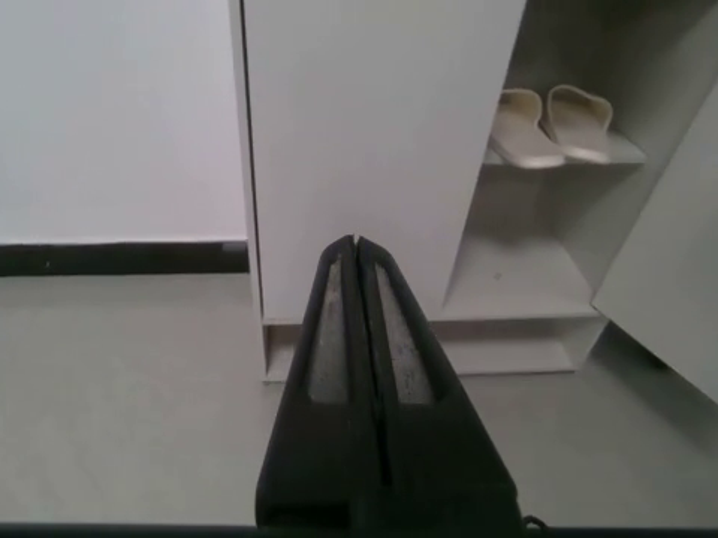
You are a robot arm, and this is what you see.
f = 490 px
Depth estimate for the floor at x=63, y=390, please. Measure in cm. Depth: 63.1 cm.
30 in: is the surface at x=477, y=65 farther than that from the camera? no
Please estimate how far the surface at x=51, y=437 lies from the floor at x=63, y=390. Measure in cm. About 7.0 cm, straight-line.
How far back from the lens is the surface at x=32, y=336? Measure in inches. I'd say 27.2 in.
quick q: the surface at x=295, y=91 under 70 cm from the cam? yes
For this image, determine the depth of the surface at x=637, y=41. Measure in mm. The surface at x=637, y=41 sits about 588 mm away.
